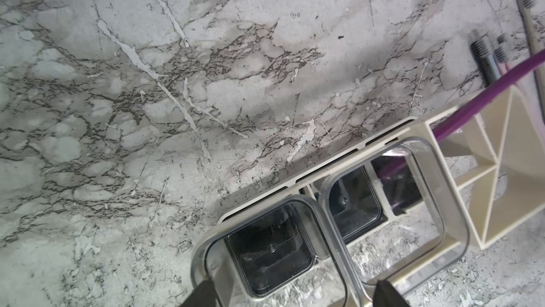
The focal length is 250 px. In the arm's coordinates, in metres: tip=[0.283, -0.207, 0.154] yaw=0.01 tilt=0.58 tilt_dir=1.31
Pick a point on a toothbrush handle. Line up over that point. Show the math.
Toothbrush handle: pixel (501, 85)
Where the gripper would land: (264, 222)
Gap right in the picture ≈ 0.135 m
Gap up in the picture ≈ 0.093 m
Picture right, in the arm's axes = (cos(yaw), sin(yaw)) = (cos(0.01), sin(0.01)) = (1.000, 0.010)
Picture up, in the arm's axes = (-sin(yaw), cos(yaw)) = (-0.010, 1.000)
Move = gap right · picture right + gap up · picture up = 0.135 · (1.000, 0.010) + 0.093 · (-0.010, 1.000) = (0.134, 0.094) m
Target = tip + move = (0.283, -0.207) + (0.134, 0.094) = (0.417, -0.113) m
Distance to move = √(0.134² + 0.094²) = 0.164 m
Already lined up (within 0.02 m)? 0.164 ≥ 0.02, so no
